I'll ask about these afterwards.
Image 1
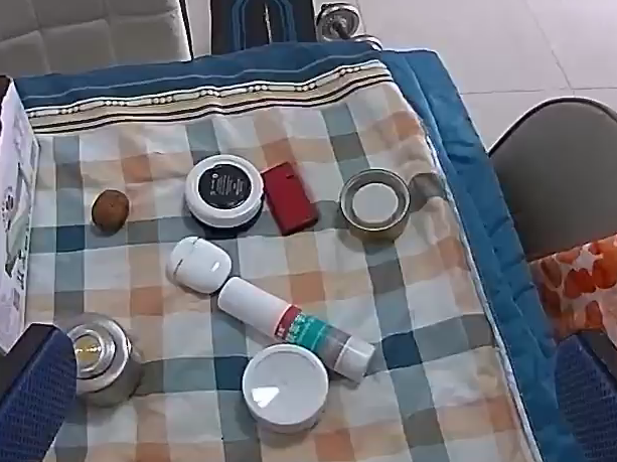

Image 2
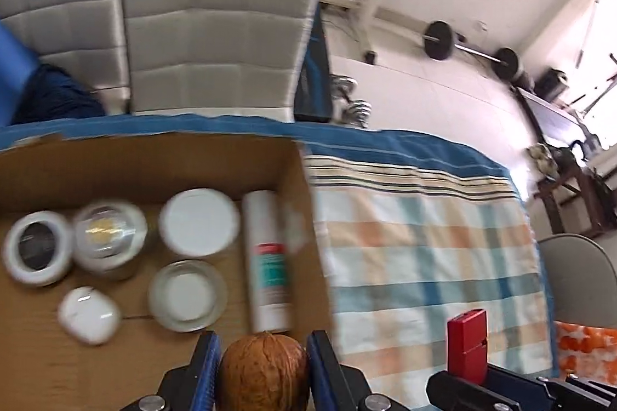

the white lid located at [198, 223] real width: 7.9cm
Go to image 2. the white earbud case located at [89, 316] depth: 28.8cm
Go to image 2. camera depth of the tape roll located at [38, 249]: 28.3cm
